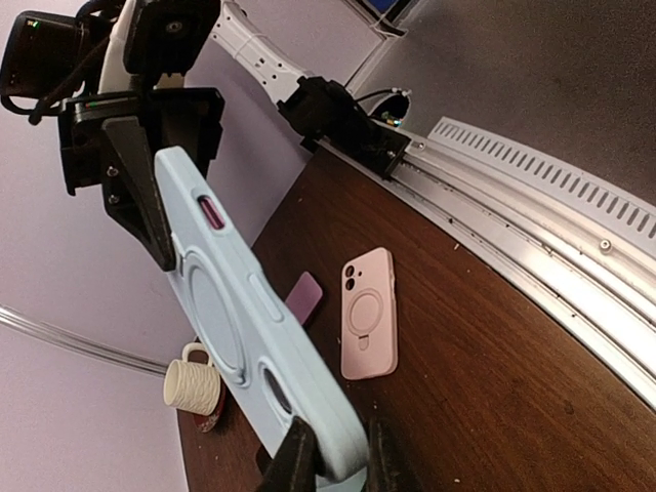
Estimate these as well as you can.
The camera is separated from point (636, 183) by 21.5 cm.
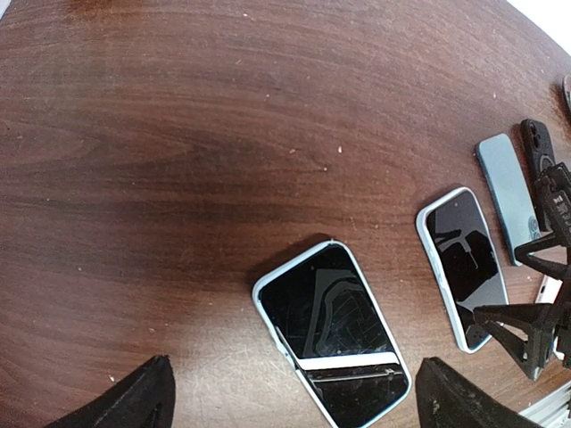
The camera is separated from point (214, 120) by 20.8 cm.
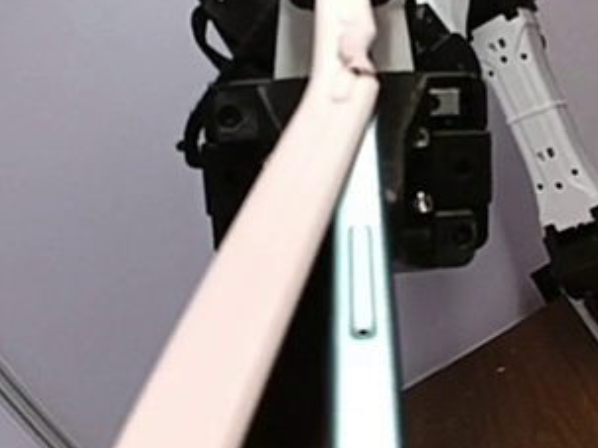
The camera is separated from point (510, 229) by 75.2 cm.
